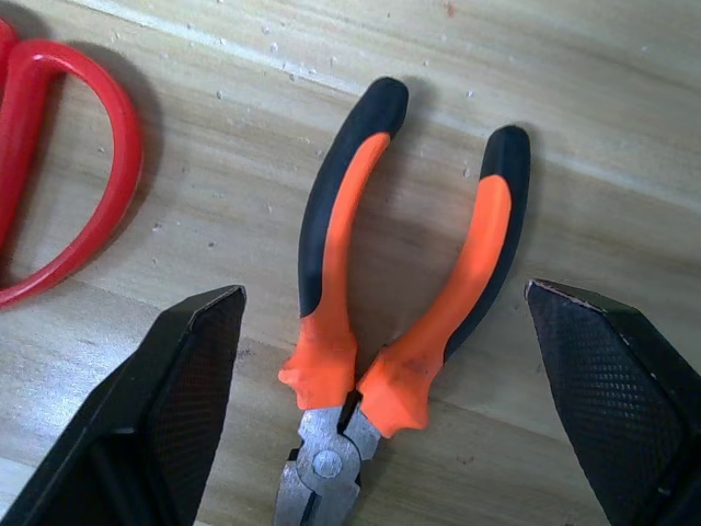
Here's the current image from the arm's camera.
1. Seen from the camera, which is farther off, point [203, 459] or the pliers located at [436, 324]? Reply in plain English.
The pliers located at [436, 324] is further away.
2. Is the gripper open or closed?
The gripper is open.
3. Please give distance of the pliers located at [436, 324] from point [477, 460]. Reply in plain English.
2.1 inches or so.
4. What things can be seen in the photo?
A pair of pliers with orange and black handles, a red looped handle, and two black gripper fingers are in view over a wooden surface.
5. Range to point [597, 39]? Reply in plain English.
That's 5.3 inches.
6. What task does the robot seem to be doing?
Reaching to pick up a tool
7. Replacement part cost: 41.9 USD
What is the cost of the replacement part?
41.9 USD
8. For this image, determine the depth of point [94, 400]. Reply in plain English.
Depth: 2.4 inches.
